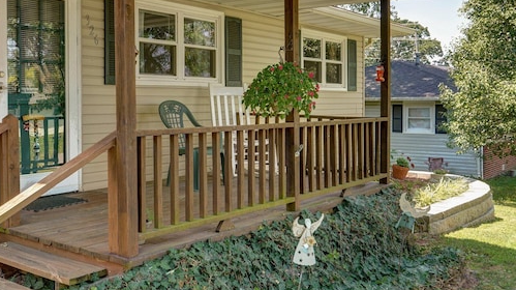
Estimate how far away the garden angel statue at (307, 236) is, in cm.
331.6
